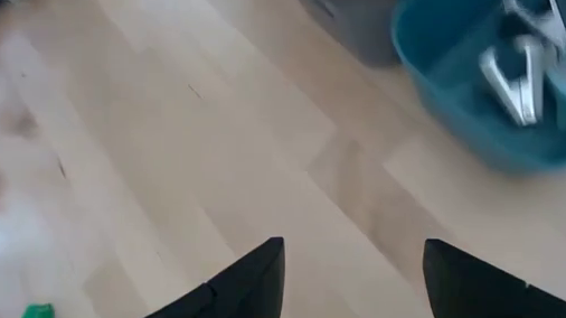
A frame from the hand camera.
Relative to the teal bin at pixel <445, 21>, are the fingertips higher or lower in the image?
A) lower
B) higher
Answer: A)
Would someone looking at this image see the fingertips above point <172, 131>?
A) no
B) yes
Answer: A)
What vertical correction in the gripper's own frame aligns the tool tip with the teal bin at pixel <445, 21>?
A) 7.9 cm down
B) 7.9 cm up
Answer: B)
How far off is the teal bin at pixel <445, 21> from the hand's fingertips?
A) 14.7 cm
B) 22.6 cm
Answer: B)
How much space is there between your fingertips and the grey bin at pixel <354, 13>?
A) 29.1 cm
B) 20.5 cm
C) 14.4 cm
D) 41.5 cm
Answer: B)
